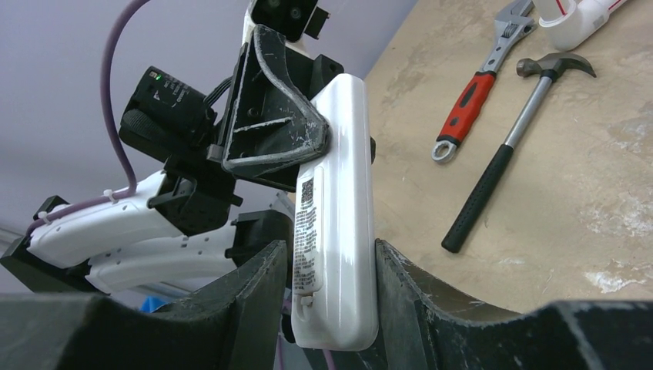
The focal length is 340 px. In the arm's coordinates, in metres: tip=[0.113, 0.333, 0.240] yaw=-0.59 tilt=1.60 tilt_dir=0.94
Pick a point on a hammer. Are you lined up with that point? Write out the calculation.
Hammer: pixel (550, 67)
Spot straight below the gripper: (328, 248)
Error right in the image ~ 0.139 m
Error up in the image ~ 0.254 m
Image right, in the arm's axes = (cos(yaw), sin(yaw)) = (cos(-0.59), sin(-0.59)) = (0.831, -0.556)
Image up, in the arm's axes = (-sin(yaw), cos(yaw)) = (0.556, 0.831)
Move = error right * image right + error up * image up = 0.139 * (0.831, -0.556) + 0.254 * (0.556, 0.831) = (0.257, 0.134) m
Target = tip + move = (0.113, 0.333) + (0.257, 0.134) = (0.370, 0.467) m
Length of the move = sqrt(0.257**2 + 0.134**2) = 0.290 m
Lined up (within 0.02 m)? 0.290 >= 0.02, so no
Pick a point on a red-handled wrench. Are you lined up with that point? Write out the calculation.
Red-handled wrench: pixel (513, 25)
Spot straight below the gripper: (328, 248)
Error right in the image ~ 0.146 m
Error up in the image ~ 0.371 m
Image right, in the arm's axes = (cos(yaw), sin(yaw)) = (cos(-0.59), sin(-0.59)) = (0.831, -0.556)
Image up, in the arm's axes = (-sin(yaw), cos(yaw)) = (0.556, 0.831)
Move = error right * image right + error up * image up = 0.146 * (0.831, -0.556) + 0.371 * (0.556, 0.831) = (0.328, 0.227) m
Target = tip + move = (0.113, 0.333) + (0.328, 0.227) = (0.441, 0.560) m
Length of the move = sqrt(0.328**2 + 0.227**2) = 0.399 m
Lined up (within 0.02 m)? 0.399 >= 0.02, so no
